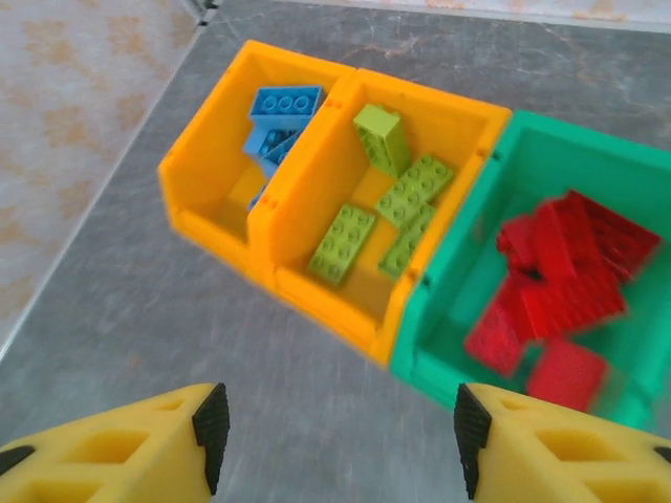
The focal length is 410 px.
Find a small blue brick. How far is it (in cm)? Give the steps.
Location: (280, 107)
Opposite edges: (287, 87), (287, 129)
Span in pixels = 129 - 87 = 42 px
Actual span: about 3.7 cm
Distance = focal length * actual span / span in pixels = 410 * 3.7 / 42 = 36.1 cm
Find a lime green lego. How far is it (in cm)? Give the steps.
Location: (333, 257)
Opposite edges: (326, 234), (358, 253)
Span in pixels = sqrt((358 - 326)^2 + (253 - 234)^2) = 37 px
Actual span: about 3.2 cm
Distance = focal length * actual span / span in pixels = 410 * 3.2 / 37 = 35.5 cm
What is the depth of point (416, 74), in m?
0.387
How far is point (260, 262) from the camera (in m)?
0.313
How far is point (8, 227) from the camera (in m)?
0.485
